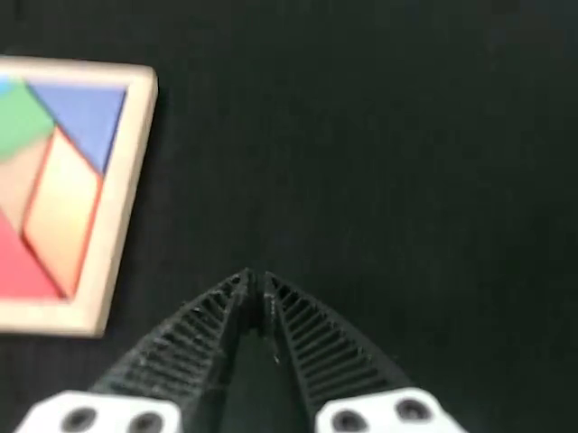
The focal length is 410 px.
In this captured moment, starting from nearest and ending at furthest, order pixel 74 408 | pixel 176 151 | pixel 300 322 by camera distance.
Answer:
pixel 74 408 → pixel 300 322 → pixel 176 151

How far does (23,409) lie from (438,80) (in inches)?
8.53

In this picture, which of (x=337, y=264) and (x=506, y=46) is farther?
(x=506, y=46)

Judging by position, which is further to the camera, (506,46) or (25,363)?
(506,46)

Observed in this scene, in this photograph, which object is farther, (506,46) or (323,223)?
(506,46)

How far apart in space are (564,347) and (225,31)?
200mm

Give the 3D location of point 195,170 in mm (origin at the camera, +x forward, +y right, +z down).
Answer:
(175, -38, -17)

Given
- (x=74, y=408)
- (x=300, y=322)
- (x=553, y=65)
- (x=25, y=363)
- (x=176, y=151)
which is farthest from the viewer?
(x=553, y=65)

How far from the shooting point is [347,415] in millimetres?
77

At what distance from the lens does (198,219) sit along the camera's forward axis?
0.168 meters

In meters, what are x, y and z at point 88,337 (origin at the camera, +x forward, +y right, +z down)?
(0.152, -0.072, 0.047)

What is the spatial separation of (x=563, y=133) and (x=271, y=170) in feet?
0.442

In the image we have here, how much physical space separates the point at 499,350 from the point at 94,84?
201 millimetres

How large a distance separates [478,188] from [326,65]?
8.9 cm

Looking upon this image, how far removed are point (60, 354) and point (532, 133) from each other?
217 mm

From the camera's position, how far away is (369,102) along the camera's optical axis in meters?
0.189

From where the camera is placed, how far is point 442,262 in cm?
16.7

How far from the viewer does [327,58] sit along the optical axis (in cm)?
19.6

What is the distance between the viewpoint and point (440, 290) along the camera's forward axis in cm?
16.4

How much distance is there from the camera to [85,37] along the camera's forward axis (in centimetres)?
19.4

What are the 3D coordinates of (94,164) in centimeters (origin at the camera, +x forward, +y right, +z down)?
(17.0, -7.8, -1.9)

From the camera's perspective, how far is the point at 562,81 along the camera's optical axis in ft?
0.650

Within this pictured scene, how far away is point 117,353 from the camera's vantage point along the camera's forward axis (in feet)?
0.496
